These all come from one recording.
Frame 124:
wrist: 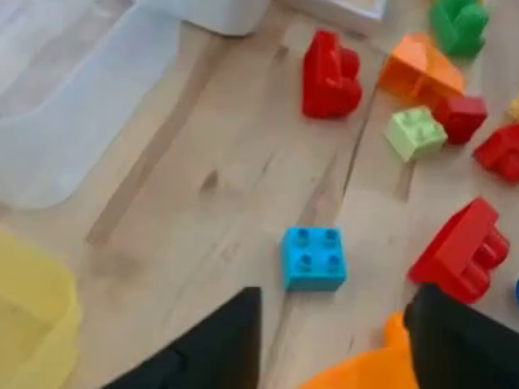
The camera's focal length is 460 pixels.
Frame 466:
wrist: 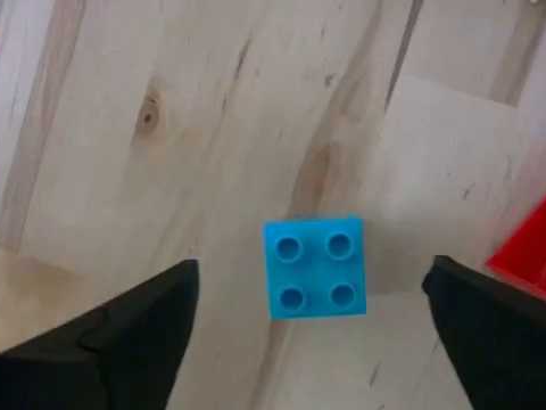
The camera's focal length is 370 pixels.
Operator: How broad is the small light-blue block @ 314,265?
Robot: 0.031 metres
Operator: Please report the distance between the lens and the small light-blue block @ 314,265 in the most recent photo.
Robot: 0.119 metres
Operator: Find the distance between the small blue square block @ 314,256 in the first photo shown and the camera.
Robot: 0.258 metres
